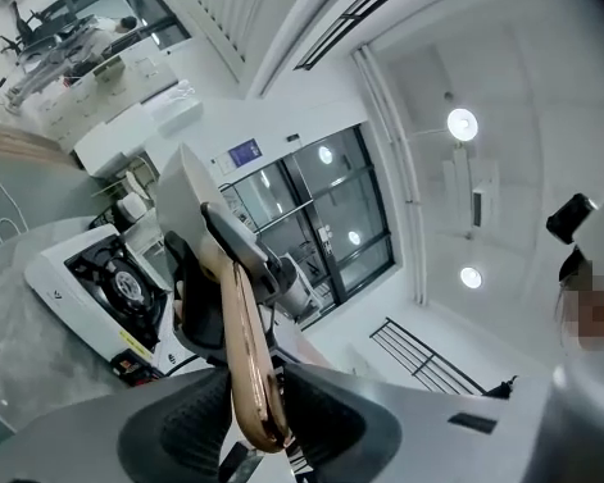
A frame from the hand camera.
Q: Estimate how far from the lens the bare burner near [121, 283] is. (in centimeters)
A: Depth: 22.8 centimeters.
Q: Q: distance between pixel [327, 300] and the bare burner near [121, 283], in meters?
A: Straight line: 4.168 meters.
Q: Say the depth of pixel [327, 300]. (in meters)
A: That's 4.122 meters.
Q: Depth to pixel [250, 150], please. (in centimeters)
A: 258.1 centimeters.
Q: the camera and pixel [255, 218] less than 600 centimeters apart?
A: yes
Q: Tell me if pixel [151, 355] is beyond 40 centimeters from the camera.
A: no
